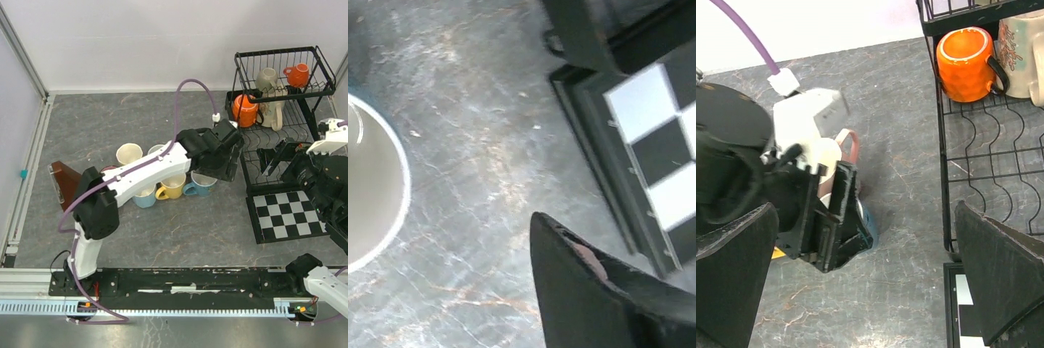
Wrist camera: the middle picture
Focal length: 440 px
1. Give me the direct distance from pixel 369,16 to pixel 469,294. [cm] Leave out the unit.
20.2
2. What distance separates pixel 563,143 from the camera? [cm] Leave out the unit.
30.3
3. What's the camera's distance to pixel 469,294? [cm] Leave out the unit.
31.9
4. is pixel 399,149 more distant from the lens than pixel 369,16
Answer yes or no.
No
